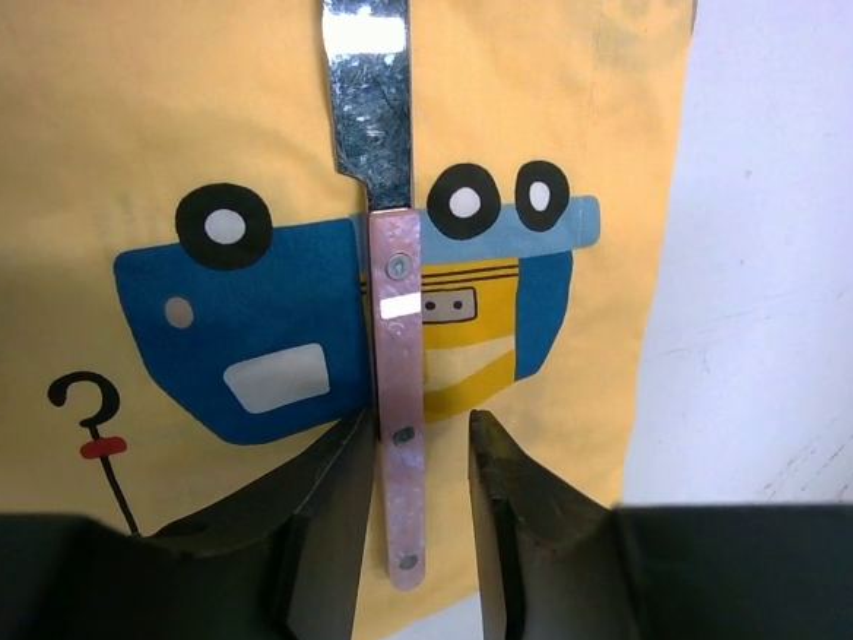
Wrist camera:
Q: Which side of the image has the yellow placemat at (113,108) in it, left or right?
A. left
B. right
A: A
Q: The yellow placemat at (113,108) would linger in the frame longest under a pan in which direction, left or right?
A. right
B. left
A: B
